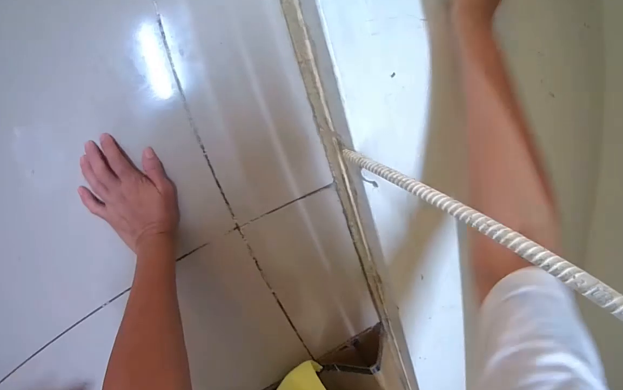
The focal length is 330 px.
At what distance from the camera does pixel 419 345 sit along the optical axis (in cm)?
50.0

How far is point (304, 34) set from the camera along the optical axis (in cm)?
34.6

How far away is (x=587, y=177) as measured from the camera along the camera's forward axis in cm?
57.0

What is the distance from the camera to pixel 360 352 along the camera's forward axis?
58.8 cm

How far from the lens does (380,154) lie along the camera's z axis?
0.360 metres

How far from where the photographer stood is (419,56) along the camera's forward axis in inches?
13.28

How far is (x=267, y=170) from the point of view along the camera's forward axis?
0.432 m
